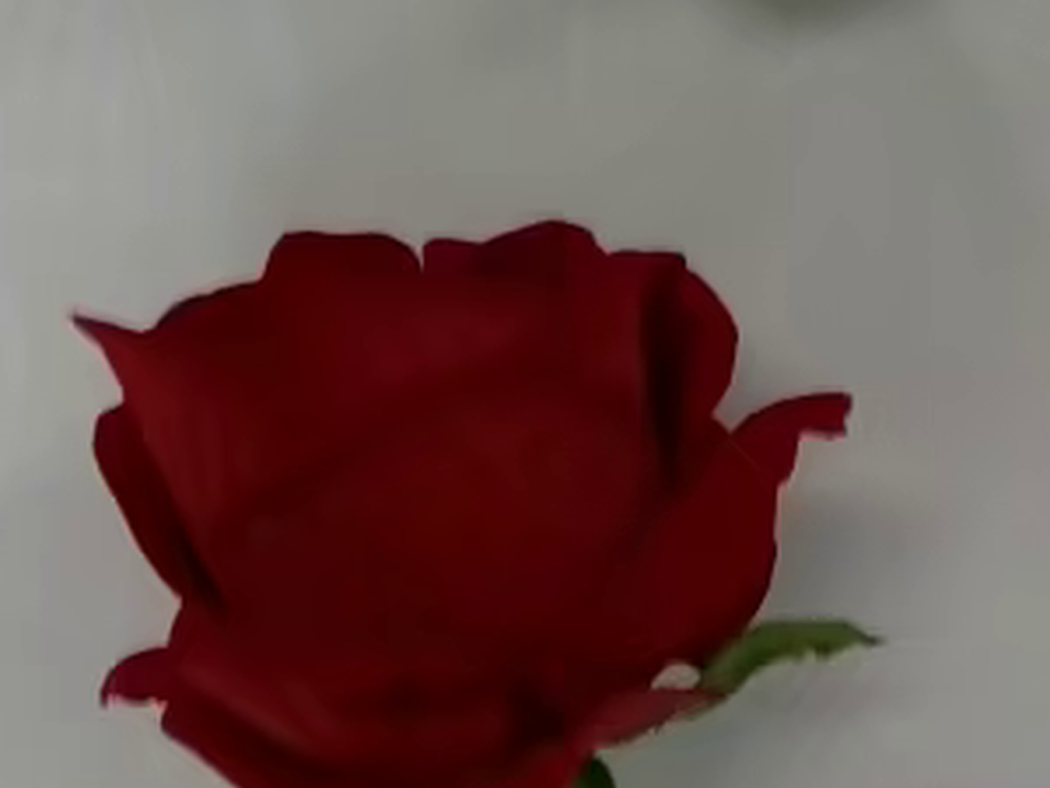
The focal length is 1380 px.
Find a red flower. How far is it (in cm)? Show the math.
Location: (400, 558)
Edge pixels: (180, 739), (628, 252)
Size in the image = sqrt((628 - 180)^2 + (739 - 252)^2) = 662 px
Real size ≈ 7.2 cm
Depth = focal length * real size / size in the image = 1380 * 7.2 / 662 = 15.0 cm
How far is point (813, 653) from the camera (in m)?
0.204
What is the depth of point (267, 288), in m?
0.160
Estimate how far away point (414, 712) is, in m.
0.144
